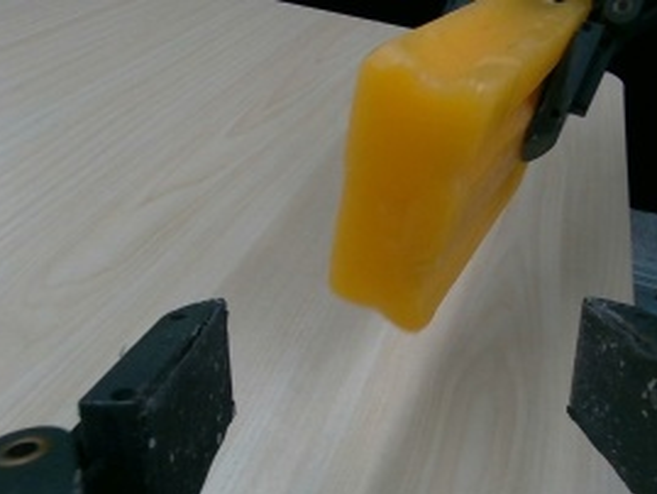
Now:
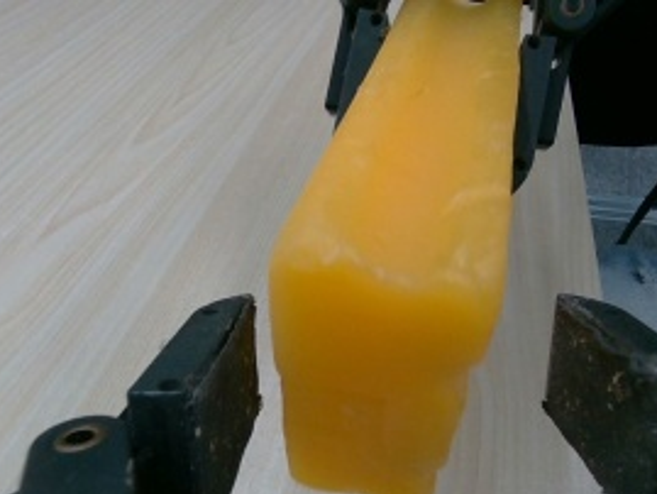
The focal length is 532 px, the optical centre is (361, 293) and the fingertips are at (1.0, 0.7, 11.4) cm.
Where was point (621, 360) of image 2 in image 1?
out of view
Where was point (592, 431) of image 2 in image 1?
[624, 439]
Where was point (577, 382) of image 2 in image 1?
[607, 388]
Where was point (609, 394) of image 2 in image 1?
[644, 401]
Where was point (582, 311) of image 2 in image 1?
[611, 315]
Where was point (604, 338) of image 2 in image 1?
[637, 343]
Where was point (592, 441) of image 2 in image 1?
[624, 449]
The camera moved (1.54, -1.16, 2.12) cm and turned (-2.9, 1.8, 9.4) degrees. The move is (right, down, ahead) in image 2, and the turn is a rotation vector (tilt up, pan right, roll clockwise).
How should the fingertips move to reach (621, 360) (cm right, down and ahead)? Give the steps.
Same point in image 1: out of view, so can't triangulate
Depth: about 8.0 cm
Right of the camera = (x - centre x) * depth / focal length = (621 - 361) * 8.0 / 532 = 3.9 cm
Down from the camera = (y - centre y) * depth / focal length = (360 - 293) * 8.0 / 532 = 1.0 cm
From the fingertips = (right, down, depth) - fingertips = (3.9, 1.0, 8.0) - (1.0, 0.7, 11.4) = (2.9, 0.3, -3.4) cm
Would the fingertips close on that exact spot? maybe
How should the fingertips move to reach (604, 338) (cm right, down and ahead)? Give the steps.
Same point in image 1: (637, 343)
Lens distortion: small
With the camera's turn undone = (637, 343) rotated by (2.9, -1.8, -9.4) degrees = (618, 272)
Shift in y = 272 - 338 = -66 px
Pixels from centre = 272 - 293 = -21 px
Depth = (focal length * move down - pixels from centre * move ahead) / shift = (532 * (-1.16) - (-21) * 2.12) / (-66) = (-617.12 - (-44.52)) / (-66) = -572.6 / (-66) = 8.7 cm
Right of the camera = (x - centre x) * depth / focal length = (604 - 361) * 8.7 / 532 = 4.0 cm
Down from the camera = (y - centre y) * depth / focal length = (338 - 293) * 8.7 / 532 = 0.7 cm
From the fingertips = (right, down, depth) - fingertips = (4.0, 0.7, 8.7) - (1.0, 0.7, 11.4) = (3.0, 0.0, -2.7) cm
Would the fingertips close on that exact spot? maybe
